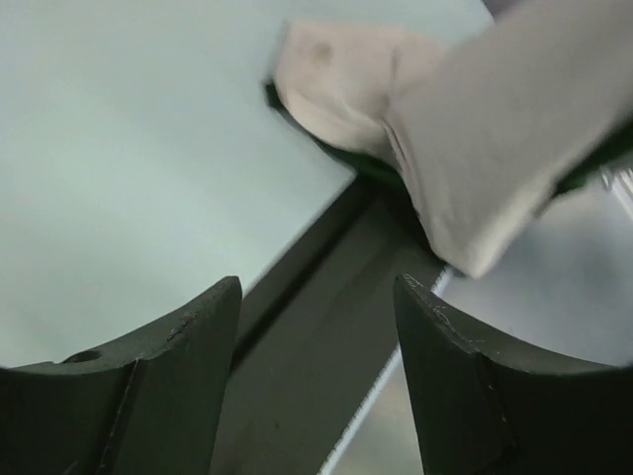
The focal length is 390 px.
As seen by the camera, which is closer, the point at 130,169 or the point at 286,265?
the point at 130,169

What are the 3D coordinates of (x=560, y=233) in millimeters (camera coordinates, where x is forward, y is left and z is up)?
(555, -355, 4)

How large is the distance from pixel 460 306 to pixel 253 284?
0.247 metres

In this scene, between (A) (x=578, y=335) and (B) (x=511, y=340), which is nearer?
(B) (x=511, y=340)

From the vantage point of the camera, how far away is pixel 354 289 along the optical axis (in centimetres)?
38.1

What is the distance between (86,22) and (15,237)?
0.181 meters

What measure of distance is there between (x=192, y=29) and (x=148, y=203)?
172mm

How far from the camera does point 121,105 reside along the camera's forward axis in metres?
0.314

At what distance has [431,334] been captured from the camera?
0.101m

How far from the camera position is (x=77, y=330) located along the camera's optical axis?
0.893 feet

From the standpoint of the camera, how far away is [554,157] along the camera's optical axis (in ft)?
0.958

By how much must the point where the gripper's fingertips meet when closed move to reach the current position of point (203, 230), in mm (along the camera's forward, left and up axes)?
(178, 94, 23)

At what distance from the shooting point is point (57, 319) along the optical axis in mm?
268

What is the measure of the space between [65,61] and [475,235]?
37.7 cm

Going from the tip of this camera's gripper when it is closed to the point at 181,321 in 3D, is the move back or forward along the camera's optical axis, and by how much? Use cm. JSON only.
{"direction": "back", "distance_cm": 5.1}

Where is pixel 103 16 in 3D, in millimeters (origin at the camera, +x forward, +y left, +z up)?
(320, 176, 182)

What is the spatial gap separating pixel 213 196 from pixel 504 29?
277 mm

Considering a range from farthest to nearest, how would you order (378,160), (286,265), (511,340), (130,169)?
1. (378,160)
2. (286,265)
3. (130,169)
4. (511,340)

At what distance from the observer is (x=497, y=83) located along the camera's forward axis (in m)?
0.313

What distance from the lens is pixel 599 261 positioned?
0.582 metres

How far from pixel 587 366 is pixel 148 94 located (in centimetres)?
35.2

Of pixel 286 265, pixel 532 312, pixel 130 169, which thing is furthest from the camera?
pixel 532 312

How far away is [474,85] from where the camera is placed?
32.7 centimetres

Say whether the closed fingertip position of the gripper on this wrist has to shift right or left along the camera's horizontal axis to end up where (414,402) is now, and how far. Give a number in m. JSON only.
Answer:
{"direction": "right", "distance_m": 0.033}

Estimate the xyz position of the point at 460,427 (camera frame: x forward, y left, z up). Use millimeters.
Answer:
(82, -31, -41)

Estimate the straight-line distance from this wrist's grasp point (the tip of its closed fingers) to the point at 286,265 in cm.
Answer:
20.6

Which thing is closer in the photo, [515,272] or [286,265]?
[286,265]
